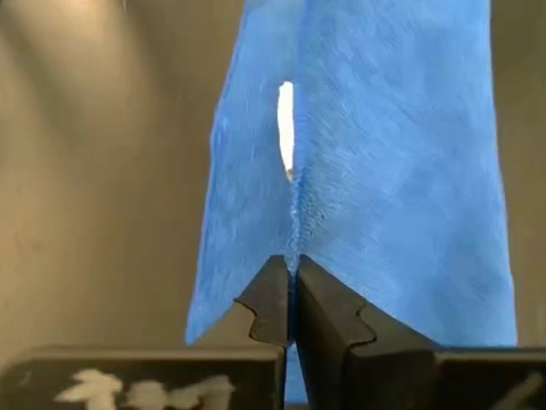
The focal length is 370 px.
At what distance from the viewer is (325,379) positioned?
0.235 ft

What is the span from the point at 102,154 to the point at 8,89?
0.12 meters

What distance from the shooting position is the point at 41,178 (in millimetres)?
236

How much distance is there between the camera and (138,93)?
0.26m

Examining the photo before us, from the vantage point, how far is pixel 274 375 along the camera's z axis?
36 millimetres

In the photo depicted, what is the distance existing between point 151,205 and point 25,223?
8.5cm

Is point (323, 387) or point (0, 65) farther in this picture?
point (0, 65)

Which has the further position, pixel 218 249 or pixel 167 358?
pixel 218 249

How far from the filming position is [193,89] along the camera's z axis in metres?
0.25

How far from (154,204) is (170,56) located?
12.1 centimetres

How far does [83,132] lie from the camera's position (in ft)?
0.81

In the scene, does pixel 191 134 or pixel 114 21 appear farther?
pixel 114 21

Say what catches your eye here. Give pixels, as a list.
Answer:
- white label (286, 114)

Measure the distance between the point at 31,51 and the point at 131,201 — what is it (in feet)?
0.62

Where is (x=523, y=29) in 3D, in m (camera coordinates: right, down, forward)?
(0.151, -0.106, 0.231)

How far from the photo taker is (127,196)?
220mm

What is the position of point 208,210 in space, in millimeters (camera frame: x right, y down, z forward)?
(-36, 3, 206)

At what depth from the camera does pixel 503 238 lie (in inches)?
6.93
